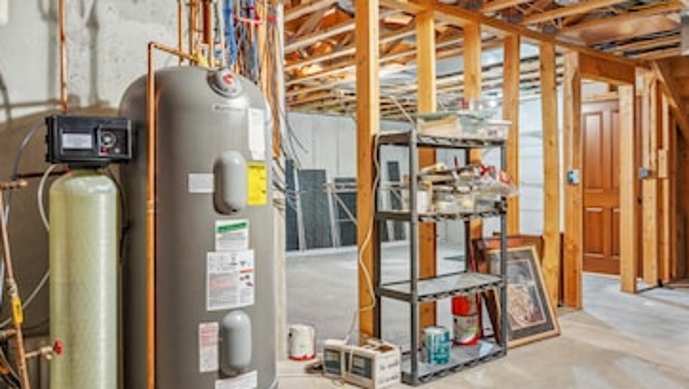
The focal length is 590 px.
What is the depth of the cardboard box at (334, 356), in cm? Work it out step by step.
Opposite edges: (335, 339), (332, 377)
Physical size ≈ 21.8 cm
Apparent size = √((335 − 332)² + (377 − 339)²) = 38 px
Depth = focal length × physical size / apparent size = 590 × 21.8 / 38 = 338.5 cm
